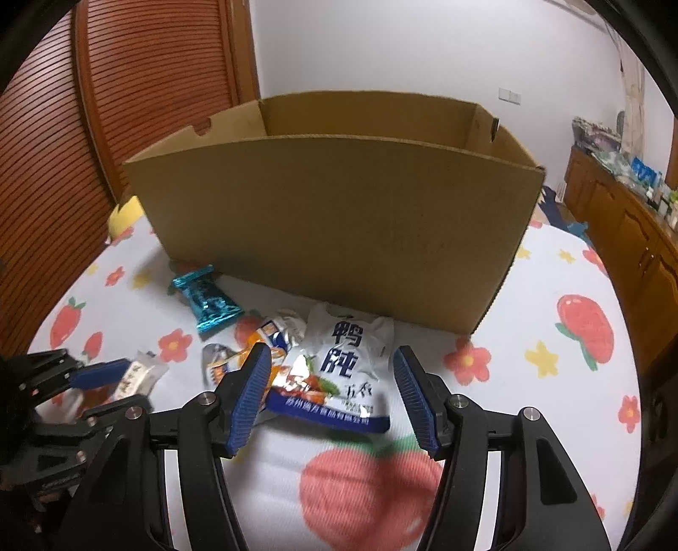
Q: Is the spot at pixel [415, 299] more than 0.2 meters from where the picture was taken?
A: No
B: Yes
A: A
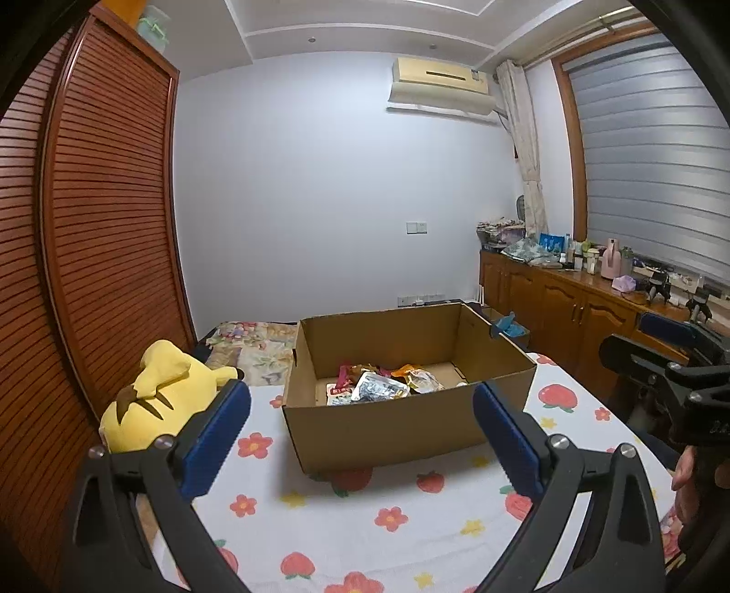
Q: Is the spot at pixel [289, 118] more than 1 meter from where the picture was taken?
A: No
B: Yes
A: B
